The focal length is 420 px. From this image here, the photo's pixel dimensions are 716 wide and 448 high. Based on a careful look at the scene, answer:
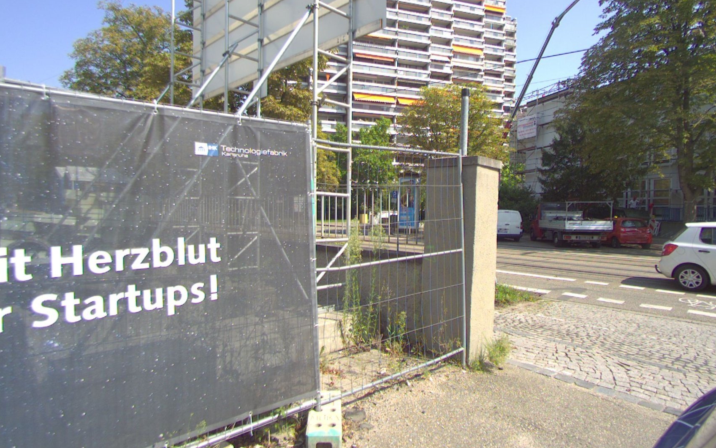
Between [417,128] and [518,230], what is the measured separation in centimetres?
1005

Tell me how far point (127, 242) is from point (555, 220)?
22046 millimetres

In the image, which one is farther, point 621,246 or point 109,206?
point 621,246

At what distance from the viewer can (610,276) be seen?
1079cm

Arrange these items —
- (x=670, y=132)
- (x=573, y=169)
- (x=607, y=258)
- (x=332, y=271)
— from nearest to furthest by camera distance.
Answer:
1. (x=332, y=271)
2. (x=607, y=258)
3. (x=670, y=132)
4. (x=573, y=169)

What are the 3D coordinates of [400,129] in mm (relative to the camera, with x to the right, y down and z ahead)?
(2904, -6299, 28959)

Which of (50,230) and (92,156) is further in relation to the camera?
(92,156)

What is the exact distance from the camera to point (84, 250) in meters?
2.00

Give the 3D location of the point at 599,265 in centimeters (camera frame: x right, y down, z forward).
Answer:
(725, 118, 1271)

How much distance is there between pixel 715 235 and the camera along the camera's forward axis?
933 centimetres

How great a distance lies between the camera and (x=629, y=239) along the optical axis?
2008cm

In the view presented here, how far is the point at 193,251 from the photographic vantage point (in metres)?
2.31

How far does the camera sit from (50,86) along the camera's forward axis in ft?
6.30

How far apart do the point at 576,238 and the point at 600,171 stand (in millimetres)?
6853

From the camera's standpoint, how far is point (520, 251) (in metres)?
17.0

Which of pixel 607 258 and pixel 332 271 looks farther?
pixel 607 258

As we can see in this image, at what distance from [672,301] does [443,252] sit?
6.83 m

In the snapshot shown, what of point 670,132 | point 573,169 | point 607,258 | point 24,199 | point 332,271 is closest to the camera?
point 24,199

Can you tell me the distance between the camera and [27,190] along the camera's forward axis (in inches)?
73.4

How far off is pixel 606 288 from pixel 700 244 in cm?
216

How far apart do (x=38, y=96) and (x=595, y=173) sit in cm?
2750

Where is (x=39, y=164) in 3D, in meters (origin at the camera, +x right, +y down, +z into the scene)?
(-1.45, -0.26, 1.88)

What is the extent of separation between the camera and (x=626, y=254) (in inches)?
659
